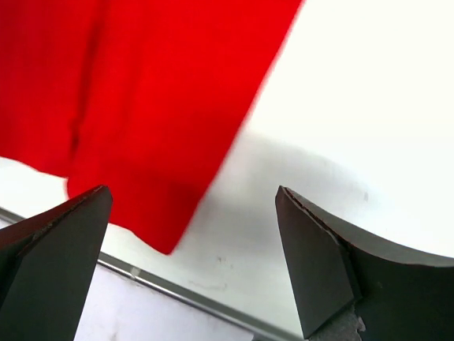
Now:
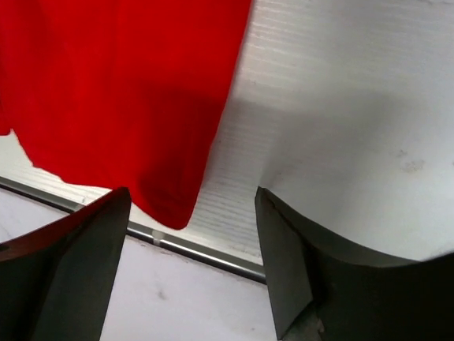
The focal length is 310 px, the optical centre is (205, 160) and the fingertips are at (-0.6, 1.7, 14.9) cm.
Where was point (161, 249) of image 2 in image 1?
[137, 283]
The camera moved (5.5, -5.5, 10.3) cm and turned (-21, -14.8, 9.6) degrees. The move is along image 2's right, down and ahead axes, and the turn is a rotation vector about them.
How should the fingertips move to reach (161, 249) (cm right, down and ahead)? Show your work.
Same point in image 1: (137, 283)
Lens distortion: small
Corrected for the turn = (137, 283) rotated by (21, 14.8, -9.6) degrees = (231, 165)
Shift in y = 165 - 249 = -84 px
Pixels from centre = 165 - 160 = 5 px
Depth = (focal length × move down - pixels from centre × move ahead) / shift = (310 × (-5.5) - 5 × 10.3) / (-84) = (-1705 - 51.5) / (-84) = -1756.5 / (-84) = 20.9 cm
Right of the camera = (x - centre x) × depth / focal length = (161 - 205) × 20.9 / 310 = -3.0 cm
Down from the camera = (y - centre y) × depth / focal length = (249 - 160) × 20.9 / 310 = 6.0 cm
From the fingertips = (right, down, depth) - fingertips = (-3.0, 6.0, 20.9) - (-0.6, 1.7, 14.9) = (-2.4, 4.3, 6.0) cm
Between the fingers? no
